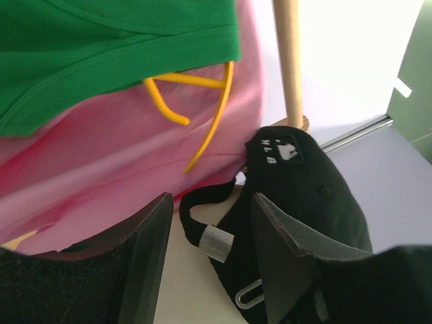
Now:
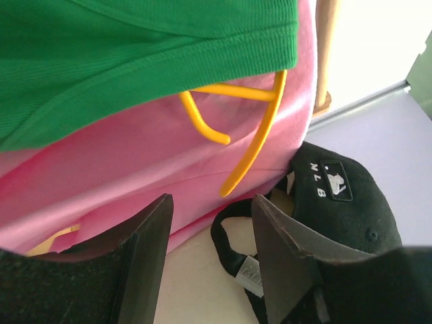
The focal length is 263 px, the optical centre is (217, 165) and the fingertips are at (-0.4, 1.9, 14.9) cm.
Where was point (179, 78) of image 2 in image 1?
[142, 67]
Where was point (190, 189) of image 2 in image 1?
[158, 172]
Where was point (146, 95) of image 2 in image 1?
[116, 81]
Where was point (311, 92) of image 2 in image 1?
[261, 86]
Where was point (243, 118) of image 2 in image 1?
[202, 107]
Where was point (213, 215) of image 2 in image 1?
[180, 196]
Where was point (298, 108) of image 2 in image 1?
[250, 99]
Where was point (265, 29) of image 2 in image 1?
[210, 28]
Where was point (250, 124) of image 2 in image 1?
[209, 112]
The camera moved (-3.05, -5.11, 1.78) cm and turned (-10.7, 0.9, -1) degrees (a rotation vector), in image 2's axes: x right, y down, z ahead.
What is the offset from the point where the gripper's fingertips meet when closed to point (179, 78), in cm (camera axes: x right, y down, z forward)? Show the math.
Match in image 1: (142, 67)
Lens distortion: small
Without the rotation = (142, 67) rotated by (10.7, -0.9, 1) degrees = (132, 4)
Shift in y = 4 − 78 = -74 px
Pixels from centre = 4 − 165 = -161 px
Depth = (focal length × move down − pixels from centre × move ahead) / shift = (263 × (-5.11) − (-161) × 1.78) / (-74) = (-1343.93 − (-286.58)) / (-74) = -1057.35 / (-74) = 14.3 cm
Right of the camera = (x − centre x) × depth / focal length = (179 − 217) × 14.3 / 263 = -2.1 cm
Down from the camera = (y − centre y) × depth / focal length = (78 − 165) × 14.3 / 263 = -4.7 cm
From the fingertips = (right, down, depth) − fingertips = (-2.1, -4.7, 14.3) − (-0.4, 1.9, 14.9) = (-1.7, -6.6, -0.6) cm
Would closing now pinch that exact spot? no
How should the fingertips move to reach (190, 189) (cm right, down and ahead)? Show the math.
Match in image 1: (158, 172)
Lens distortion: small
Without the rotation = (158, 172) rotated by (10.7, -0.9, 1) degrees = (153, 121)
Shift in y = 121 − 189 = -68 px
Pixels from centre = 121 − 165 = -44 px
Depth = (focal length × move down − pixels from centre × move ahead) / shift = (263 × (-5.11) − (-44) × 1.78) / (-68) = (-1343.93 − (-78.32)) / (-68) = -1265.61 / (-68) = 18.6 cm
Right of the camera = (x − centre x) × depth / focal length = (190 − 217) × 18.6 / 263 = -1.9 cm
Down from the camera = (y − centre y) × depth / focal length = (189 − 165) × 18.6 / 263 = 1.7 cm
From the fingertips = (right, down, depth) − fingertips = (-1.9, 1.7, 18.6) − (-0.4, 1.9, 14.9) = (-1.5, -0.2, 3.7) cm
Would closing now pinch that exact spot? no
